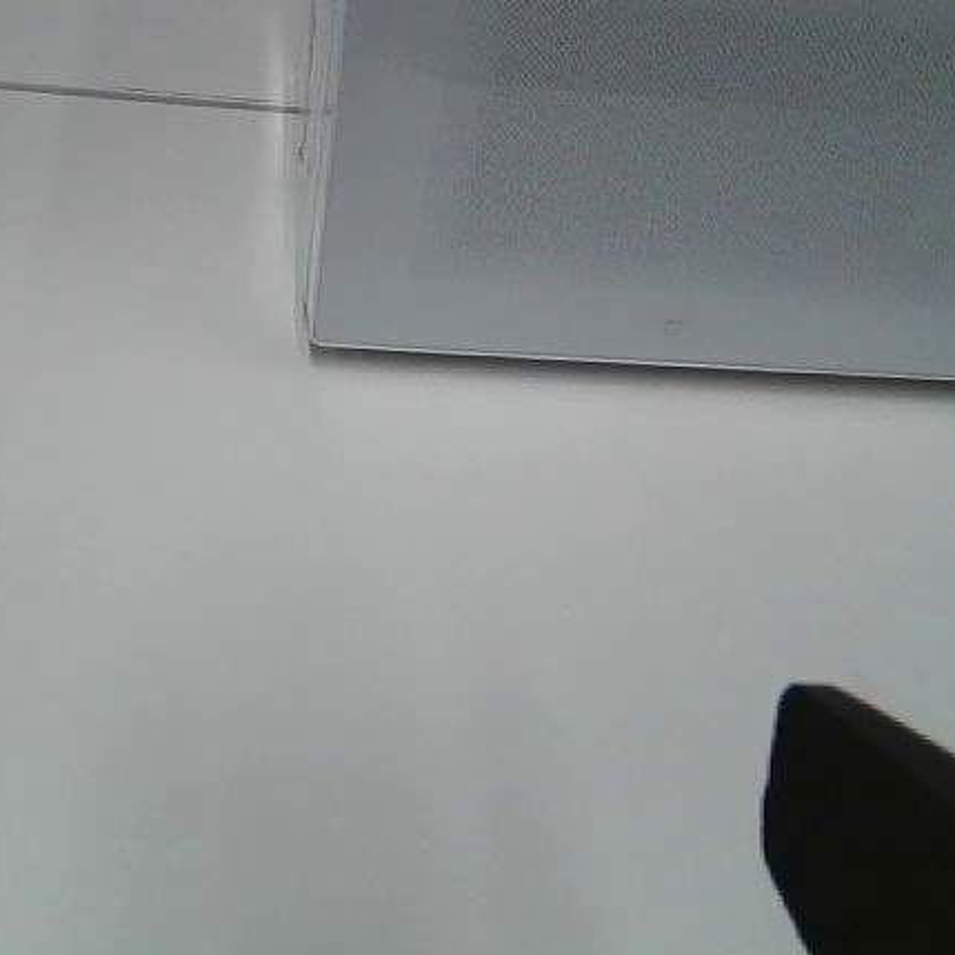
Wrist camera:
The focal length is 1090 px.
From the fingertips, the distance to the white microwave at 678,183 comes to 0.399 metres.
